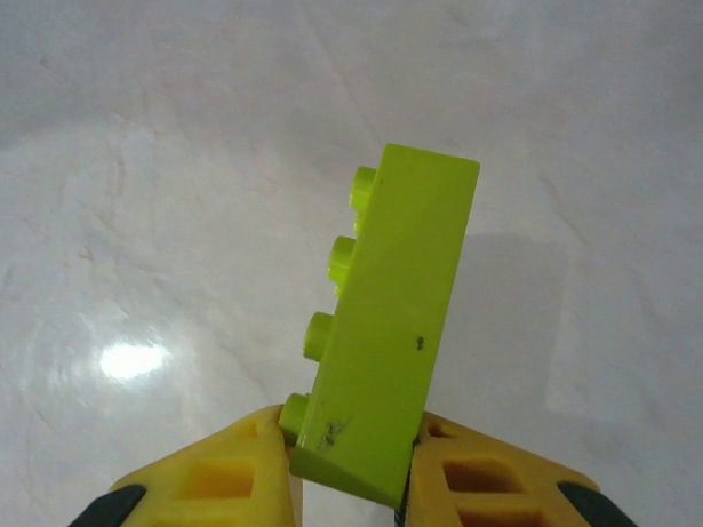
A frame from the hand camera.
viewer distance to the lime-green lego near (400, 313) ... 3 inches.
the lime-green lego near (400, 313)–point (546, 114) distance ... 4 inches.
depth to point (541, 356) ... 5 inches.
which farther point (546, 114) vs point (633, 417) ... Point (546, 114).
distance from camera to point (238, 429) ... 3 inches.
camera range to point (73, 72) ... 7 inches.
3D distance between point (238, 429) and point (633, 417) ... 5 inches.
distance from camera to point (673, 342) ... 5 inches.
